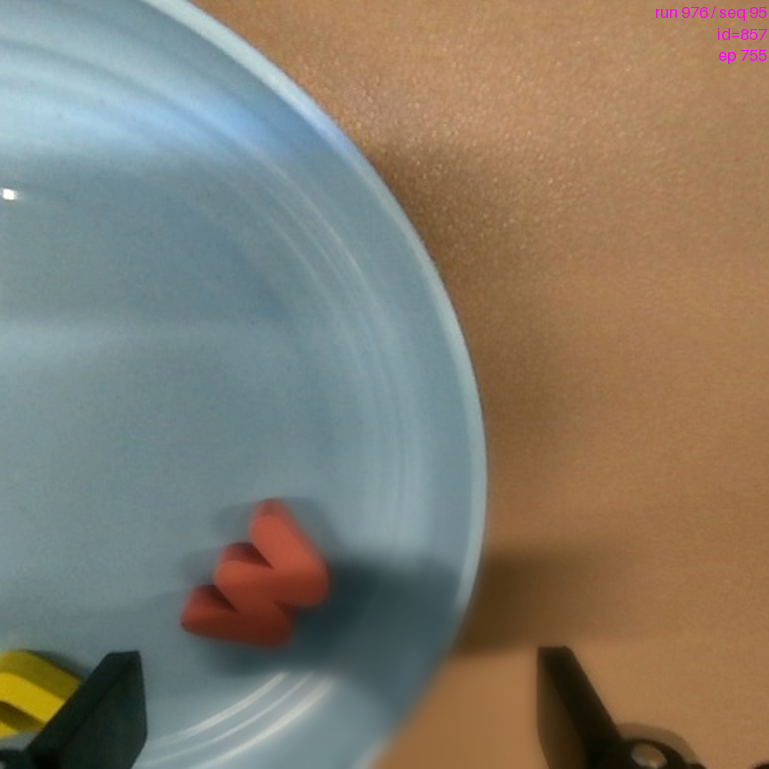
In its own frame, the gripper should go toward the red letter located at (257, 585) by 18 millimetres to the left and 23 millimetres up.
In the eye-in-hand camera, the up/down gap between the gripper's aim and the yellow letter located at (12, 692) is 3 millimetres down.
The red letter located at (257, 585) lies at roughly 149 millimetres from the camera.
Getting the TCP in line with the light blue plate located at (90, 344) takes 51 millimetres to the left and 77 millimetres up.
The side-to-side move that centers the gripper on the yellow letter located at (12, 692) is 76 millimetres to the left.
